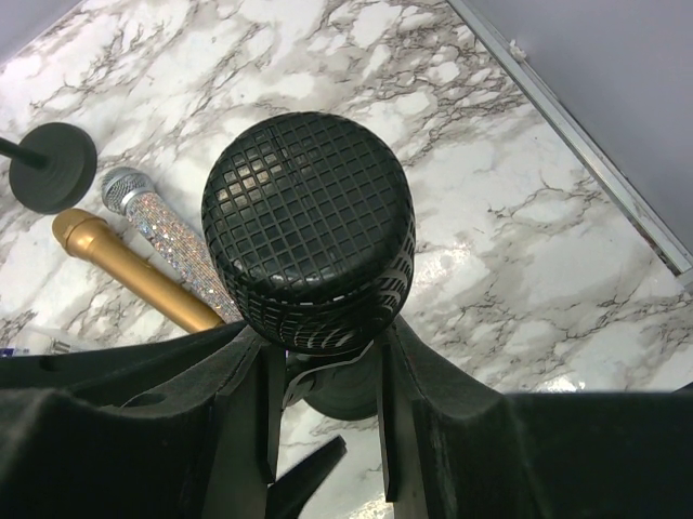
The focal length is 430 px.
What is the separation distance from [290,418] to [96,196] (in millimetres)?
333

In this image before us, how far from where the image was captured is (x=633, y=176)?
0.367 metres

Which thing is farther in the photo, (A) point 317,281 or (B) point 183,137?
(B) point 183,137

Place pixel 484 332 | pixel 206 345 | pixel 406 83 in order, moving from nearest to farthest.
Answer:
pixel 206 345 < pixel 484 332 < pixel 406 83

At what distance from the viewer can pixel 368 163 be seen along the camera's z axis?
0.088 m

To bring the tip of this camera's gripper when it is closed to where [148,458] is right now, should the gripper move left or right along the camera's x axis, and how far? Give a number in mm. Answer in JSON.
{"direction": "left", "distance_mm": 18}

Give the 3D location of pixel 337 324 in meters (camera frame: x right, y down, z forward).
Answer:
(-0.003, 0.014, 0.093)

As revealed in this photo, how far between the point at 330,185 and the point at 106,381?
0.118m

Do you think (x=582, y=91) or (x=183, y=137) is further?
(x=183, y=137)

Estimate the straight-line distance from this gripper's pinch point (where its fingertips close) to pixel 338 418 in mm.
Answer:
258

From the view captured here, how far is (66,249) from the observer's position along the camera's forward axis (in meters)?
0.427

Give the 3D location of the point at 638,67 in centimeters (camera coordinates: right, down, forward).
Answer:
(21.6, -14.6, 31.4)

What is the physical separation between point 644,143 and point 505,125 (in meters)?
0.114

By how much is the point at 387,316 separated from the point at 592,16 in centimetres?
34.9

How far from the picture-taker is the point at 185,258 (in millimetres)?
398

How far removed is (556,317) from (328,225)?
0.330 m

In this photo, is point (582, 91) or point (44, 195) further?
point (44, 195)

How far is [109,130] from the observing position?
490mm

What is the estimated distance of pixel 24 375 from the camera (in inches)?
5.52

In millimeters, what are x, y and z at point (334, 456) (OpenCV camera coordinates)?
(-6, 77, 166)

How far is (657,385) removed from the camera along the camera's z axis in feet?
1.092

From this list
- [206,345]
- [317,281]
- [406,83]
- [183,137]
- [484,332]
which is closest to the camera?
[317,281]

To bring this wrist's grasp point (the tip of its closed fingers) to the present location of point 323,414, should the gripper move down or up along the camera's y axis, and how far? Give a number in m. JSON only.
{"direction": "down", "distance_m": 0.118}

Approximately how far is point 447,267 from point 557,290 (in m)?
0.093

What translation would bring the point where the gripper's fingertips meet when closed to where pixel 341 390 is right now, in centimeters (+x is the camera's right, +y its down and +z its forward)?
(-0.1, 9.0, 21.2)

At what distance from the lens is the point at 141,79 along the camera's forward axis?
0.493m

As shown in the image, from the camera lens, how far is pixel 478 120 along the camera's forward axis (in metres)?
0.398
